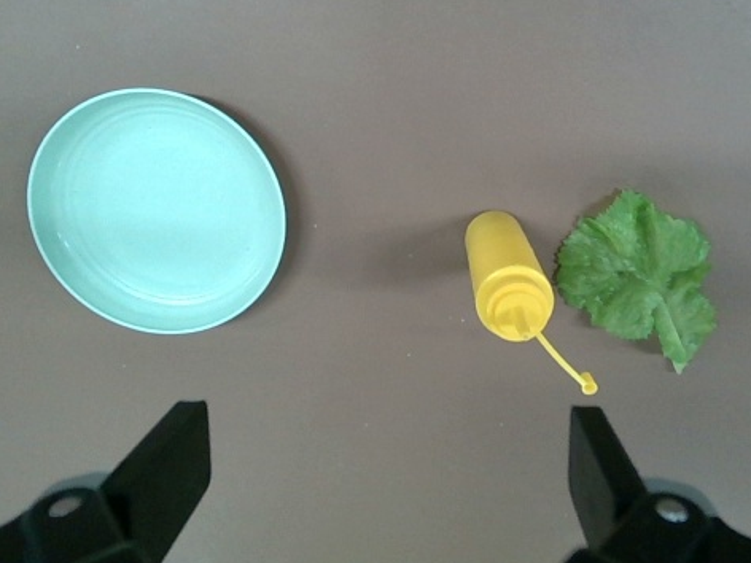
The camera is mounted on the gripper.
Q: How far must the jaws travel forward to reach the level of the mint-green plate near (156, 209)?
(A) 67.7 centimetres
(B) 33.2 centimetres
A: (B)
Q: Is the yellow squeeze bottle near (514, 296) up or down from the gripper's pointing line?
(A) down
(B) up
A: (A)
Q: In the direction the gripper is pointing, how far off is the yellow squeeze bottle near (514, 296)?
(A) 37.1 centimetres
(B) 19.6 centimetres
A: (B)
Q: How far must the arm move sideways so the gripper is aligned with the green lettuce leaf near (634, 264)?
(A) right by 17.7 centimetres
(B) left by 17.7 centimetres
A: (A)
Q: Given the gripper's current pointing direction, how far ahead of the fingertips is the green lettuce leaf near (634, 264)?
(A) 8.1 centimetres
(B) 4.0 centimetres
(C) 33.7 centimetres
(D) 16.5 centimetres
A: (C)
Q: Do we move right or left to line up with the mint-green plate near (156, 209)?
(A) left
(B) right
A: (A)
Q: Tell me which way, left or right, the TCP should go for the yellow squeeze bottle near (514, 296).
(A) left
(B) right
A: (B)
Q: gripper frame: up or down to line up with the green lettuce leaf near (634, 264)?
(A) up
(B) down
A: (B)
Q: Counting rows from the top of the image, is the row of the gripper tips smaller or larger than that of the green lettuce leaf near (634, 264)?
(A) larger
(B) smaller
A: (A)
